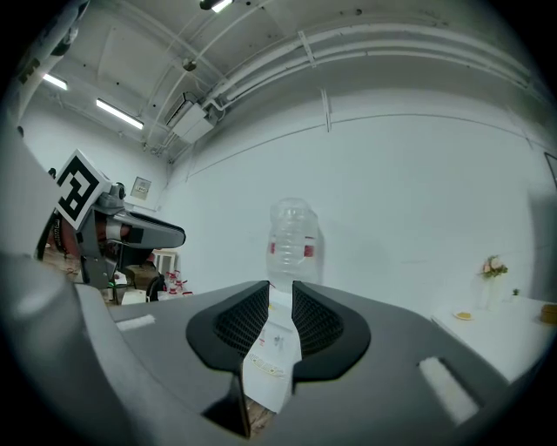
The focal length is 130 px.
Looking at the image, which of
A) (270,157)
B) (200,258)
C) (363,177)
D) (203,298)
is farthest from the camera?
(200,258)

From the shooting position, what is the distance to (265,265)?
89.5cm

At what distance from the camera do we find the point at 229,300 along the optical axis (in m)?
0.072

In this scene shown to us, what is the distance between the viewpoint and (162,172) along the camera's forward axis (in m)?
2.972

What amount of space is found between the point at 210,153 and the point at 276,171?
1.543 metres

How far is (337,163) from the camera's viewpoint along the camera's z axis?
828 mm

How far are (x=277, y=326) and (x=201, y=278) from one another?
44.45 inches

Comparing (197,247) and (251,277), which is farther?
(197,247)

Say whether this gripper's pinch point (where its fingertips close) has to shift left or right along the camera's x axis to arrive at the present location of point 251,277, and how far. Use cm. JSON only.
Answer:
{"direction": "left", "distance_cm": 20.2}

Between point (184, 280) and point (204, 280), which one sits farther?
point (184, 280)

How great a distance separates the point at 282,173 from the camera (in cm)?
103.4

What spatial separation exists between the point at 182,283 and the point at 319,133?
6.467 ft

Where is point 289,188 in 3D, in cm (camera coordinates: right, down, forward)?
(7.7, -21.5, 96.5)

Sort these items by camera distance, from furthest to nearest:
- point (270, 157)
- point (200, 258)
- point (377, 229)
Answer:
point (200, 258) > point (270, 157) > point (377, 229)

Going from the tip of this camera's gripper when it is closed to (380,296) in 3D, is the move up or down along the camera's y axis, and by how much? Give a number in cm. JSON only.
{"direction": "down", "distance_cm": 35.0}

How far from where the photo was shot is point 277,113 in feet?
4.346

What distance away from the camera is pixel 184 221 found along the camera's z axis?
69.30 inches

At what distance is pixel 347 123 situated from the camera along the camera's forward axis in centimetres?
85.3

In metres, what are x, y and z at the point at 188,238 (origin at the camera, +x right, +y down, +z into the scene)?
(-1.217, 0.279, 1.563)

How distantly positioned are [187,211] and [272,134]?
5.317ft

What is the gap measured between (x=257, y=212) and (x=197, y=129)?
6.830 ft

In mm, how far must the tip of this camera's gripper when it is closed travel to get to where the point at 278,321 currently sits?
548

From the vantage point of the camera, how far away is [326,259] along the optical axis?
71.7 cm

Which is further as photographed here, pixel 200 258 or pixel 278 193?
pixel 200 258

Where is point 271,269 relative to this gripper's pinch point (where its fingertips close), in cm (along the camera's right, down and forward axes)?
(-3.2, 20.3, 51.6)

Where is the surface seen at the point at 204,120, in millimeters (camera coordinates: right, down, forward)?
(-1180, -1545, 1664)

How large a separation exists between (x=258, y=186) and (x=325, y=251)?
75.3cm
